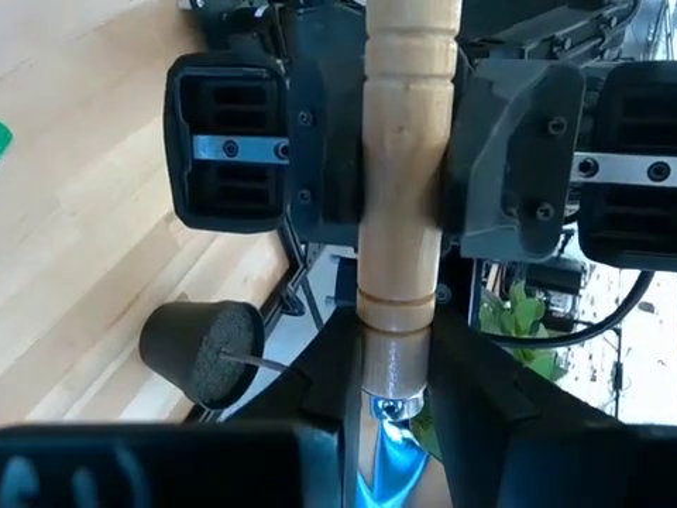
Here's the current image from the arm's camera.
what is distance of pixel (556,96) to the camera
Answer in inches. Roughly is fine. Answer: 5 inches
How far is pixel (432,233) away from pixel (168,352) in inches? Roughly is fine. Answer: 18 inches
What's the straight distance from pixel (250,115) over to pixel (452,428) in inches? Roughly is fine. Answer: 5 inches
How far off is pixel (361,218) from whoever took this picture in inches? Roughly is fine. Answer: 4 inches
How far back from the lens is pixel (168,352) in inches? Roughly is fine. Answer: 19 inches
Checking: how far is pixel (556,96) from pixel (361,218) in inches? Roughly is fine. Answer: 3 inches
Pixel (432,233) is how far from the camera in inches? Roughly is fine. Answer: 3 inches
